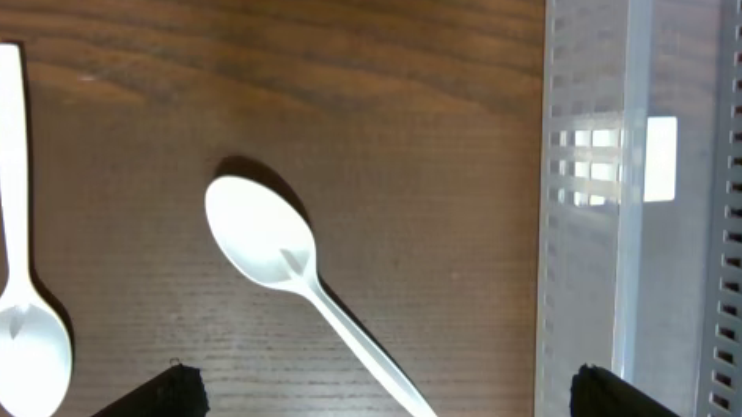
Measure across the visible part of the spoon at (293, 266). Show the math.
Actual span ≈ 15.2 cm
Opposite edges: (211, 184), (420, 393)
Apparent span = √((420 − 211)² + (393 − 184)²) = 296 px
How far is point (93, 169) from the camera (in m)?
0.230
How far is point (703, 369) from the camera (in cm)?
29.8
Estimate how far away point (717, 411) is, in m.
0.289
